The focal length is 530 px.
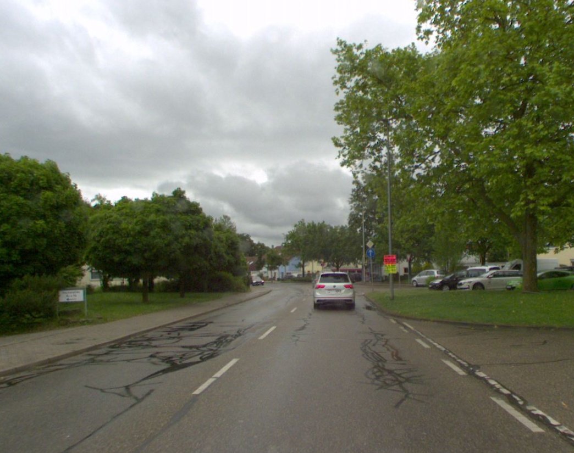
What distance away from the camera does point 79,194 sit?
803 inches

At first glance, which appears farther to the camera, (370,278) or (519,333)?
(370,278)

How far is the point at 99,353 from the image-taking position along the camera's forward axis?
11932 mm

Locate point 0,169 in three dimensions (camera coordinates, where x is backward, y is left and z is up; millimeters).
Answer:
(-18677, 9374, 1791)

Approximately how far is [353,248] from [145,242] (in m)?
47.0

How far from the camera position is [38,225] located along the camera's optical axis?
18.5 m

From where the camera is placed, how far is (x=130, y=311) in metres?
21.7

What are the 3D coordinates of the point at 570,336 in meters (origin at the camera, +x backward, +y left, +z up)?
(-11.99, -6.75, -2.59)

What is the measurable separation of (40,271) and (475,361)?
15.9 meters

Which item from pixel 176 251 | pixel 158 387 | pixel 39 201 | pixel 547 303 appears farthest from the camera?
pixel 176 251

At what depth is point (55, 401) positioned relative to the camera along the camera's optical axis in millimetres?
7139

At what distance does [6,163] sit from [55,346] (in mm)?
8554

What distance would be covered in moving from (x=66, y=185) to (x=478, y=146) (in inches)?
570

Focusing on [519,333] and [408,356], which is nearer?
[408,356]

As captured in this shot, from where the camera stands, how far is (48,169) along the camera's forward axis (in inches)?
784

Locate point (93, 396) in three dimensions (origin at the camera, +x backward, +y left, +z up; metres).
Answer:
(-7.28, 2.58, -2.28)

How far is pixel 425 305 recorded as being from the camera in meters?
20.6

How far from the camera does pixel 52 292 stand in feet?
55.3

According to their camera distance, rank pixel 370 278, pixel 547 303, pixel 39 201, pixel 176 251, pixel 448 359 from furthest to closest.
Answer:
pixel 370 278
pixel 176 251
pixel 39 201
pixel 547 303
pixel 448 359

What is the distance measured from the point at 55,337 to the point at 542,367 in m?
12.0

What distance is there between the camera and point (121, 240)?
83.6 feet

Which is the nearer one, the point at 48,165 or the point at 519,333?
the point at 519,333

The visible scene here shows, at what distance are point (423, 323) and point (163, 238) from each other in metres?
14.2
